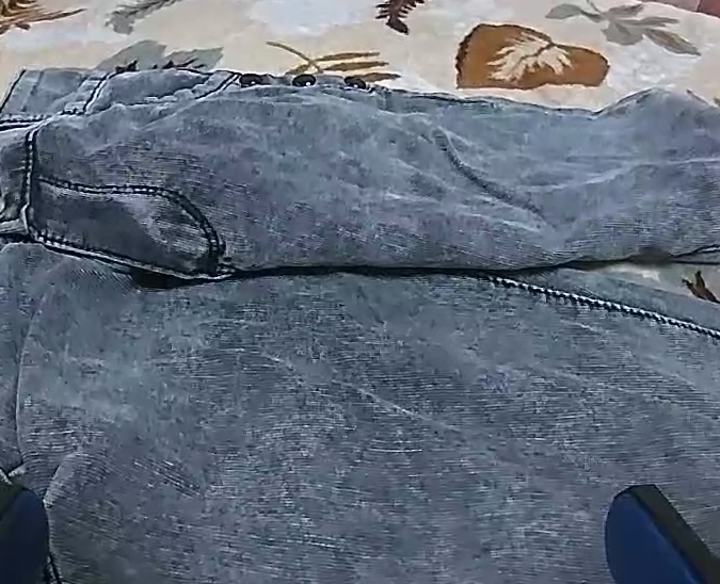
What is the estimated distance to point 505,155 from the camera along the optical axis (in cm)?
35.9

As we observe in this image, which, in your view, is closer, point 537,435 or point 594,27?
point 537,435

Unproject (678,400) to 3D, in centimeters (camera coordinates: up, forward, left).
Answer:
(-4.6, 25.7, -13.8)

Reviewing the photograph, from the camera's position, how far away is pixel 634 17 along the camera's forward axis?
1.959 feet

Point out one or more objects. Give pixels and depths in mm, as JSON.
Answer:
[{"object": "leaf-print blanket", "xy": [328, 18], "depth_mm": 497}]

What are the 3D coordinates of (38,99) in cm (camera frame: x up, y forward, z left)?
(12.5, 37.2, 20.5)

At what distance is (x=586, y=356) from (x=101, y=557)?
0.205 m

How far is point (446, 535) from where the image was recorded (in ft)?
0.661

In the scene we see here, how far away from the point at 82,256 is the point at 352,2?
14.73 inches

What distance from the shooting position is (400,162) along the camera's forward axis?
321 millimetres

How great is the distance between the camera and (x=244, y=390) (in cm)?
23.0

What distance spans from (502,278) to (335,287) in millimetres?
78

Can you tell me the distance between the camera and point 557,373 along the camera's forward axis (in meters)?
0.258

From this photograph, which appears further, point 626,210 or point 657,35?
point 657,35

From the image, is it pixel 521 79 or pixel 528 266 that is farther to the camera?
pixel 521 79

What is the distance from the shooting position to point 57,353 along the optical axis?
0.213 meters

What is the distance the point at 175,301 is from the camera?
25.7 centimetres

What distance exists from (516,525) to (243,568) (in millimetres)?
91
